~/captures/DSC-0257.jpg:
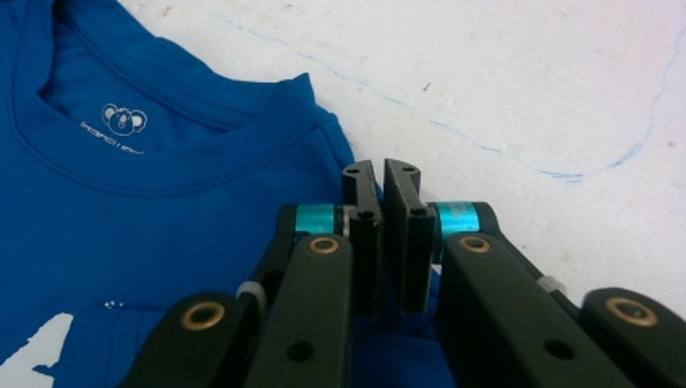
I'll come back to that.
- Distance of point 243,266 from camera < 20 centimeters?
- Yes.
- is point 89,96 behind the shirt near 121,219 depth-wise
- Yes.
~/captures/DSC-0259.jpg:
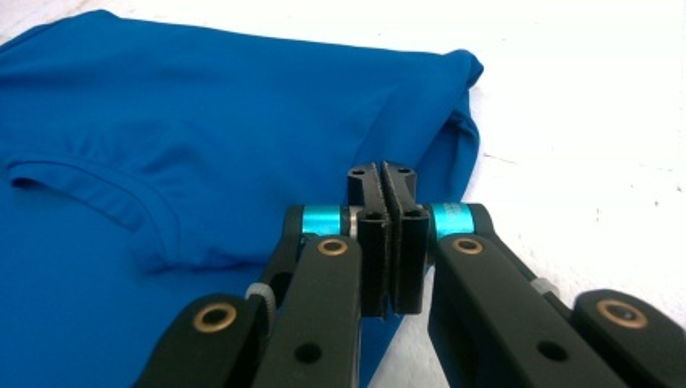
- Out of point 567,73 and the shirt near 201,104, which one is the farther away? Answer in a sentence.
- The shirt near 201,104 is the farther one.
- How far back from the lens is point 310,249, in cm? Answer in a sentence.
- It's roughly 7.3 centimeters from the lens.
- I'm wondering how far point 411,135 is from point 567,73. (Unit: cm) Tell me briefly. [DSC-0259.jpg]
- ~8.8 centimeters
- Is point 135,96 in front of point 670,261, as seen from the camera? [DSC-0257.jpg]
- No.
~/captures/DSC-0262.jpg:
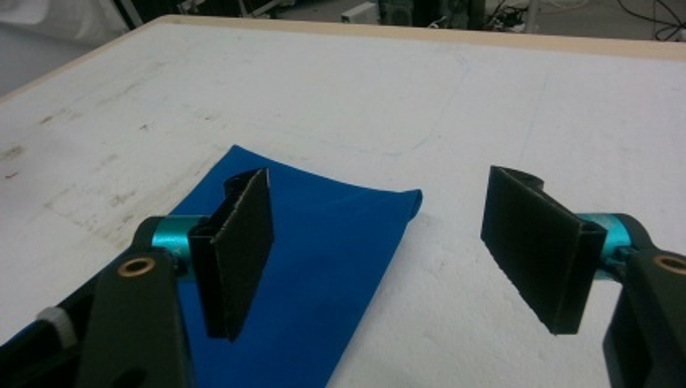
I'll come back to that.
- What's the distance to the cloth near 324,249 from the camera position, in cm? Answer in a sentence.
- It's 22.4 centimeters away.
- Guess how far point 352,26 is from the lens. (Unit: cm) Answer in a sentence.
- It's roughly 47.7 centimeters from the lens.
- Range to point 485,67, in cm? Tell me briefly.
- Estimated at 35.1 centimeters.
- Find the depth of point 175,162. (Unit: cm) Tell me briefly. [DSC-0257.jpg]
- Depth: 11.5 centimeters.
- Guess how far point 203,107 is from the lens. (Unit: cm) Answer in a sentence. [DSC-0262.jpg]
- The camera is 39.0 centimeters from point 203,107.
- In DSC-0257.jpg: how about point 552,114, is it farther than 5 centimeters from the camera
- Yes.
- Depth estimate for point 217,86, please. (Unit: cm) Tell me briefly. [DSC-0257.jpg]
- Somewhere near 12.6 centimeters.
